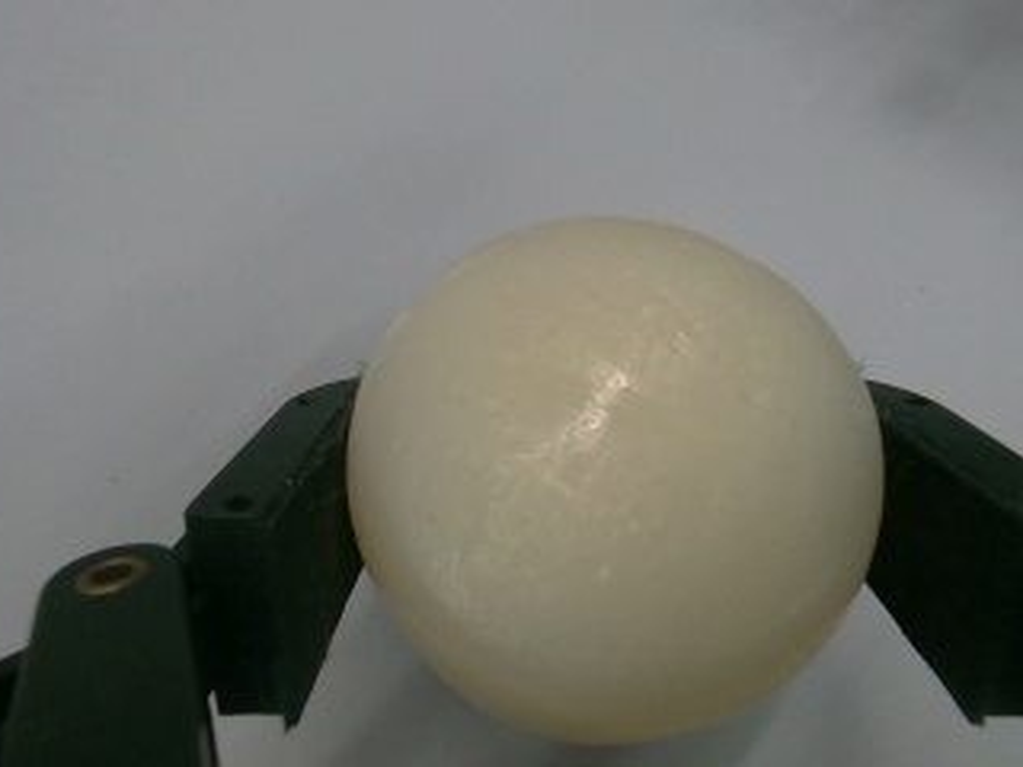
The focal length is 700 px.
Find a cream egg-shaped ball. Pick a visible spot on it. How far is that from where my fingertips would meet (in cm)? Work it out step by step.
Where the fingertips would meet: pixel (586, 429), depth ≈ 11.4 cm
Cream egg-shaped ball: pixel (615, 436), depth ≈ 7.1 cm
Forward = object depth - fingertip depth = 7.1 - 11.4 = -4.3 cm
Right of the fingertips ≈ -0.1 cm
Down from the fingertips ≈ -0.2 cm
Straight-line distance = √(forward² + right² + down²) = √((-4.3)² + (-0.1)² + (-0.2)²) = 4.3 cm
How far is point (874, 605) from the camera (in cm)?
12.5
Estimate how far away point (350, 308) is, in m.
0.150
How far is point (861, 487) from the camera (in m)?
0.075
